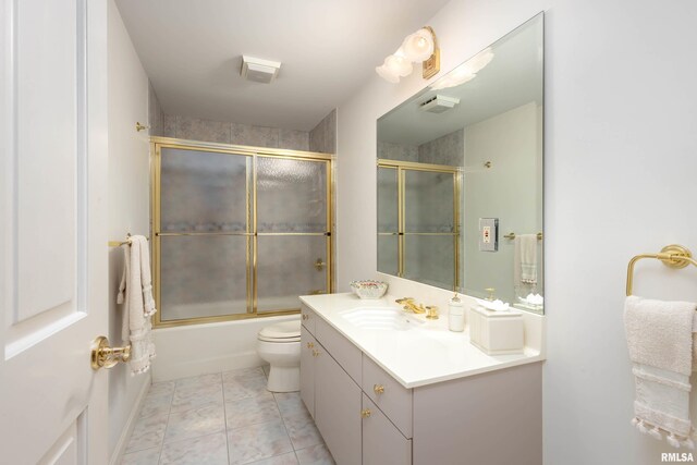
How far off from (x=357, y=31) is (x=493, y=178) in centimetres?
114

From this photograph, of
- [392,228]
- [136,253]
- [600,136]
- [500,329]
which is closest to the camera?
[600,136]

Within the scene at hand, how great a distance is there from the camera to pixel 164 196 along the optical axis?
2580 mm

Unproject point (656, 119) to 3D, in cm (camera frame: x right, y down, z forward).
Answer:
(83, -30, 86)

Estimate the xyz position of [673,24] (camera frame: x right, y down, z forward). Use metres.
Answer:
(0.84, -0.54, 0.83)

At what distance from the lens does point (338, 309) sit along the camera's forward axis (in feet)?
5.96

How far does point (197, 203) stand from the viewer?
2.71 meters

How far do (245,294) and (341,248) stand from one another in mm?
951

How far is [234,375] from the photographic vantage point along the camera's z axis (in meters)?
2.60

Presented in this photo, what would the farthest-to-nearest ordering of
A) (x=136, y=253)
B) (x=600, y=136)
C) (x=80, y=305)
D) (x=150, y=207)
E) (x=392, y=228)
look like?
1. (x=150, y=207)
2. (x=392, y=228)
3. (x=136, y=253)
4. (x=600, y=136)
5. (x=80, y=305)

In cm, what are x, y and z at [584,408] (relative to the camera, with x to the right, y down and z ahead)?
(77, 57, 104)

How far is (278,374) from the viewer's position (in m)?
2.35

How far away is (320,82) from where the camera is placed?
7.92 feet

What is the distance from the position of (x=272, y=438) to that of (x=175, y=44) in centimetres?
238

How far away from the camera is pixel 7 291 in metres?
0.41

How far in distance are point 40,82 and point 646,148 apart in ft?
4.44

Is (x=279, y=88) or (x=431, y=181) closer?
(x=431, y=181)

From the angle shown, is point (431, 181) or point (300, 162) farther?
point (300, 162)

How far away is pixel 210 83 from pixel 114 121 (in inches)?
42.4

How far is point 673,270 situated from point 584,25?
2.59 ft

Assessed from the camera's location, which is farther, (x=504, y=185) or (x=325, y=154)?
(x=325, y=154)

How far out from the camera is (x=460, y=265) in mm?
1562

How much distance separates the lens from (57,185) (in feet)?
1.78
